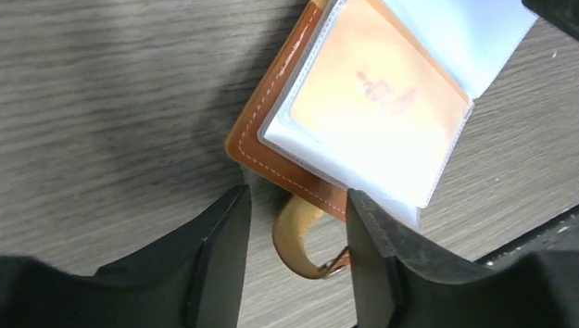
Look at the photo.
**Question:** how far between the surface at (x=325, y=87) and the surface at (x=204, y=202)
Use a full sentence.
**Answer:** The estimated distance from the surface at (x=204, y=202) to the surface at (x=325, y=87) is 6.0 cm.

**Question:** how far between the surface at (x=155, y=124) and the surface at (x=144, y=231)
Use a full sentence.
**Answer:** The estimated distance from the surface at (x=144, y=231) to the surface at (x=155, y=124) is 3.8 cm.

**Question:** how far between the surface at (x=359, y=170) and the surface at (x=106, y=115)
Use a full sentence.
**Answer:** The estimated distance from the surface at (x=106, y=115) to the surface at (x=359, y=170) is 9.2 cm.

